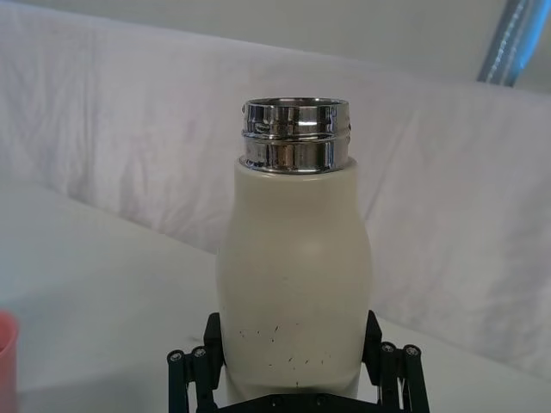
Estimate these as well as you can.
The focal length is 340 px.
is the spot at column 177, row 96 more distant from the lens than the spot at column 489, row 180
Answer: Yes
What depth would a depth sensor at the camera report for the spot at column 452, row 396?
Answer: 348 mm
What's the additional depth of the spot at column 277, row 34 compared with the spot at column 92, row 30?
Answer: 123 mm
If you stretched a string from the spot at column 92, row 30 straight to the spot at column 489, row 180, how long would it be?
Answer: 661 mm
From the camera's point of view, which is nearer: the spot at column 209, row 259 or the spot at column 219, row 331?
Answer: The spot at column 219, row 331
The spot at column 177, row 96 and the spot at column 452, row 396: distance?
Answer: 549 mm
From the spot at column 277, row 34, how far is the spot at column 209, row 259?
Answer: 489 mm
